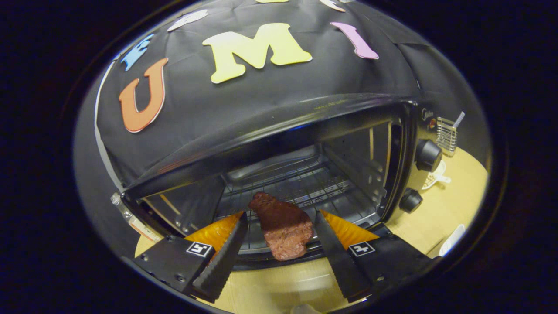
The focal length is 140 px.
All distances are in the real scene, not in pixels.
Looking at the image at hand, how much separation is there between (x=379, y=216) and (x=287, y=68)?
50.0cm

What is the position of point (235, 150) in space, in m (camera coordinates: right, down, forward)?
(-0.023, -0.005, 0.067)

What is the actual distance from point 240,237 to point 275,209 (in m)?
0.07

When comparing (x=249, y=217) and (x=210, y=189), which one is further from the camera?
(x=210, y=189)

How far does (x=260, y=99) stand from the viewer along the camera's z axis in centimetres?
39.0

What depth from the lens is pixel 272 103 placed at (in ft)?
1.31

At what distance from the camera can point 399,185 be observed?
10.3 cm

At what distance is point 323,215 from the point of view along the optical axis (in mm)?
127

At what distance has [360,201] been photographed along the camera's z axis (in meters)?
0.17

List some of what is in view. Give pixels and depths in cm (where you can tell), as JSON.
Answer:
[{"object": "rack", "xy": [304, 183], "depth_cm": 24.5}, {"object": "food", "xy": [283, 230], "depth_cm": 13.5}, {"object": "small wire basket", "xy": [447, 135]}, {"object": "tabletop", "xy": [440, 209]}]

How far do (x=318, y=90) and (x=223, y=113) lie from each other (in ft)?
1.03

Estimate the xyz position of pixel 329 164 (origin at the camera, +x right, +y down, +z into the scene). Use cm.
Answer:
(9.3, 1.3, 27.2)

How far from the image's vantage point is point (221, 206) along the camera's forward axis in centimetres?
22.3

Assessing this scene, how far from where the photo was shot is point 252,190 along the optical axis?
263 millimetres

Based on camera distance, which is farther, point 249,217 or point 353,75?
point 353,75

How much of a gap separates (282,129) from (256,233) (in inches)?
6.54

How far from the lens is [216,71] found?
334 millimetres
